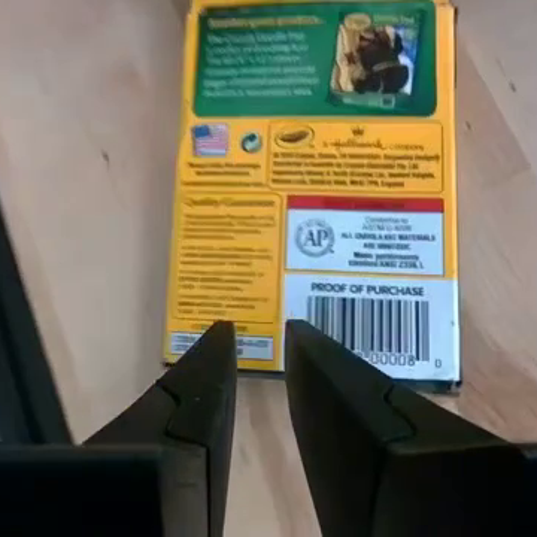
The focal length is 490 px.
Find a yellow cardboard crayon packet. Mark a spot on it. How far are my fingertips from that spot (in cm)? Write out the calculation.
Where the fingertips would meet: pixel (272, 351), depth ≈ 10.9 cm
Yellow cardboard crayon packet: pixel (316, 221), depth ≈ 12.7 cm
Ahead = object depth - fingertip depth = 12.7 - 10.9 = 1.8 cm
Right of the fingertips ≈ 1.3 cm
Down from the fingertips ≈ -3.1 cm
Total distance = √(ahead² + right² + down²) = √(1.8² + 1.3² + (-3.1)²) = 3.8 cm
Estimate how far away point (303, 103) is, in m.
0.13
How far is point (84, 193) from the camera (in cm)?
14.3
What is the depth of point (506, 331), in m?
0.12
